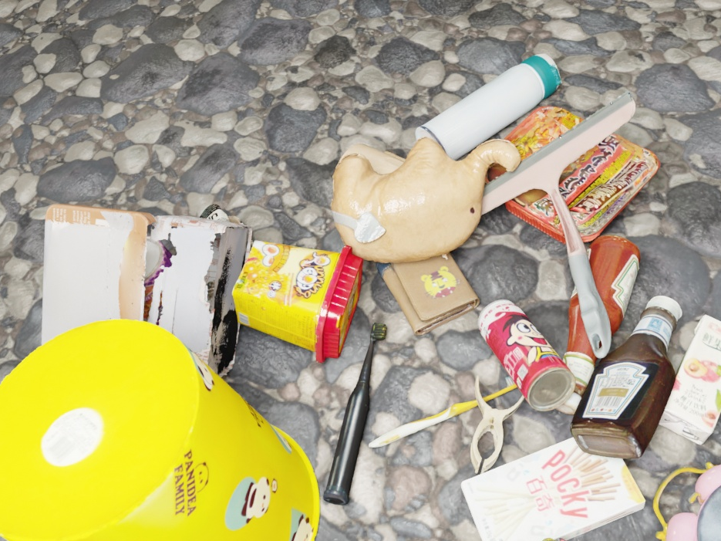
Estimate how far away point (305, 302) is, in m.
0.745
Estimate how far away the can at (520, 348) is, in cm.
74.7
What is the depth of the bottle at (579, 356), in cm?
77.3
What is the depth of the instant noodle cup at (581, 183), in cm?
88.1
